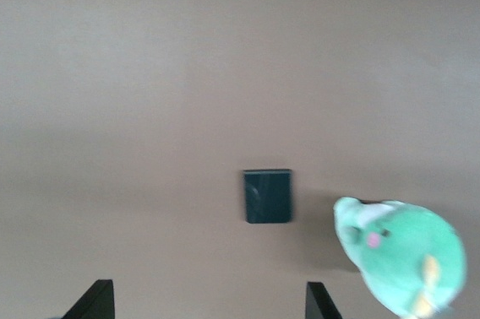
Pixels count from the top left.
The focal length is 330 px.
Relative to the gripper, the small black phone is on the right.
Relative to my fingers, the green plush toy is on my right.
